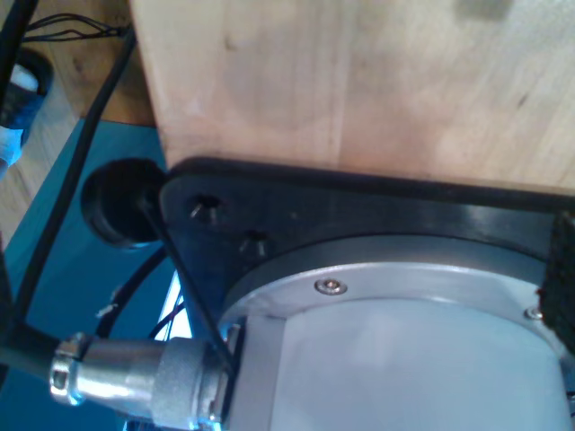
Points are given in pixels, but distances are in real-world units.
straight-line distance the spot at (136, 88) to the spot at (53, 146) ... 0.24 meters
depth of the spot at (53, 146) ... 1.08 meters
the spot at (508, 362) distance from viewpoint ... 0.13 meters
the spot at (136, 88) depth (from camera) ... 0.97 meters
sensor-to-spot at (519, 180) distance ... 0.12 meters
